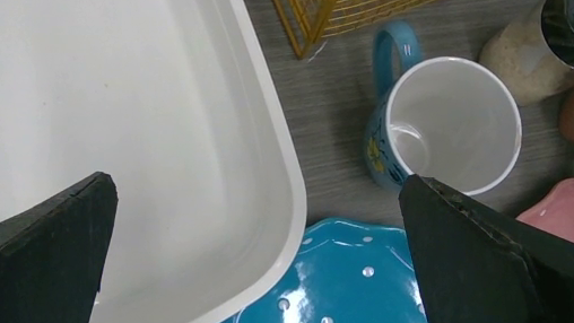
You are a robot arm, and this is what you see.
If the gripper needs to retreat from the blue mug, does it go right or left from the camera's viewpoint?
Left.
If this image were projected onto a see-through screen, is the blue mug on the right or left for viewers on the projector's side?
Right.
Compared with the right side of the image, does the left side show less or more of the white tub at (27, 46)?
More.
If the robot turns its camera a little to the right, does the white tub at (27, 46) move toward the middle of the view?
No.
